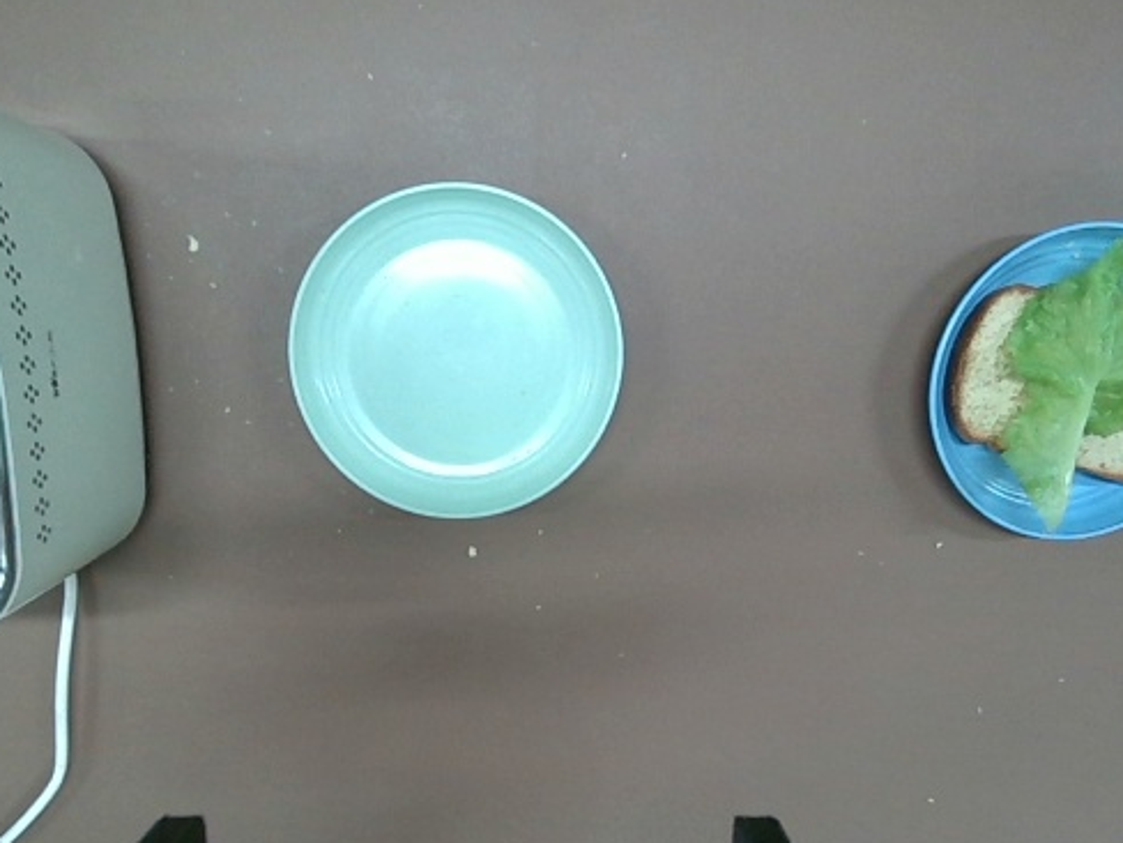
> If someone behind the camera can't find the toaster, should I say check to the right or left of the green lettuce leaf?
left
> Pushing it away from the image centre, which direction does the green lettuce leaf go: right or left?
right
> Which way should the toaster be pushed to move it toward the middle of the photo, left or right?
right
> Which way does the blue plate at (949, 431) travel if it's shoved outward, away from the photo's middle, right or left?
right
